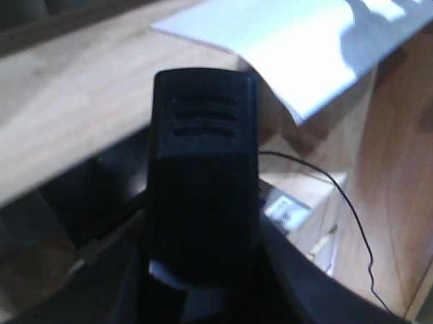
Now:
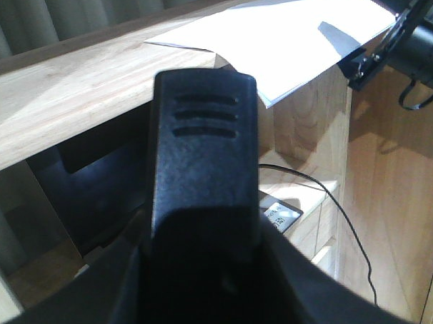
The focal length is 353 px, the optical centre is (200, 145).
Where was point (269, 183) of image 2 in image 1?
[275, 172]
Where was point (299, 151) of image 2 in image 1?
[307, 138]
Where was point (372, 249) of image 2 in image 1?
[371, 233]
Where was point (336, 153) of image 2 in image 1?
[348, 144]
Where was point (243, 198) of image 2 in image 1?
moved
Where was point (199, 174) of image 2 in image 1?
moved
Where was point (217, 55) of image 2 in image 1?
[237, 54]
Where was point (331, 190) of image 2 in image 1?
[340, 182]
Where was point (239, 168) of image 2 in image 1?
moved
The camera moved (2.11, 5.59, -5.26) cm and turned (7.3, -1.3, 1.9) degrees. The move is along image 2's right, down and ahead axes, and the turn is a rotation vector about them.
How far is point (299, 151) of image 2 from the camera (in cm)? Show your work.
Same point in image 1: (307, 138)
Lens distortion: small
With the camera's turn undone = (307, 138) rotated by (-7.3, 1.3, -1.9) degrees = (317, 179)
Disparity in y = 179 - 151 = 28 px
Pixels from centre = 179 - 145 = 34 px
Depth = (focal length * move down - pixels from centre * move ahead) / disparity = (353 * 5.59 - 34 * (-5.26)) / 28 = (1973.27 - (-178.84)) / 28 = 2152.11 / 28 = 76.9 cm
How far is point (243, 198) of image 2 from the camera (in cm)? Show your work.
Same point in image 1: it moved, so can't triangulate
Depth by eye ≈ 9.8 cm
